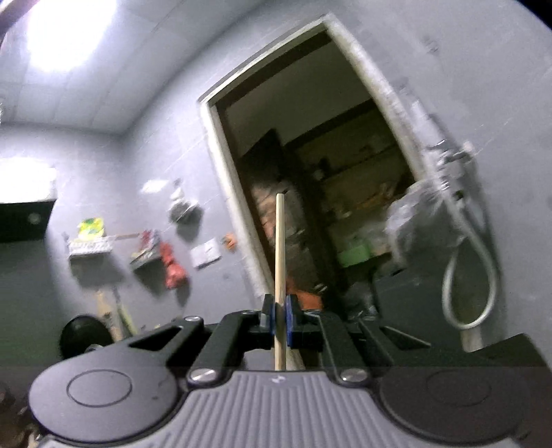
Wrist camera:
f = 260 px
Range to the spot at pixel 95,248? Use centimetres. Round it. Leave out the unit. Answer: 110
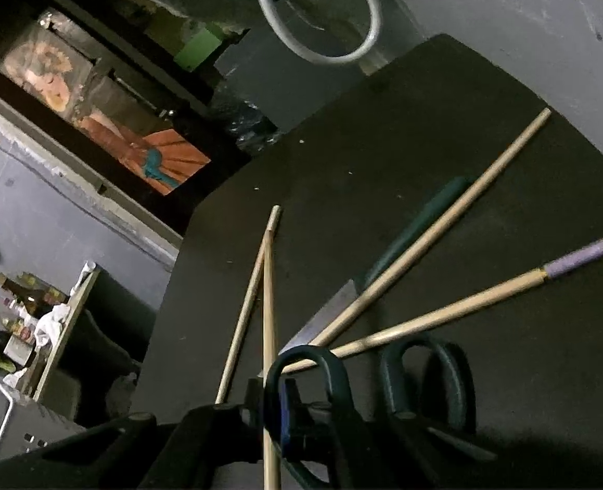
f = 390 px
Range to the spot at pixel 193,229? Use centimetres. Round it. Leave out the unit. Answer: 59
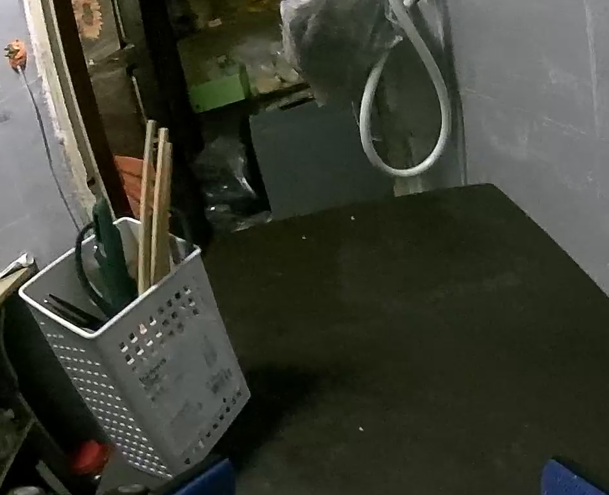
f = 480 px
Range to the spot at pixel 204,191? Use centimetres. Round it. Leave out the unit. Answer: 203
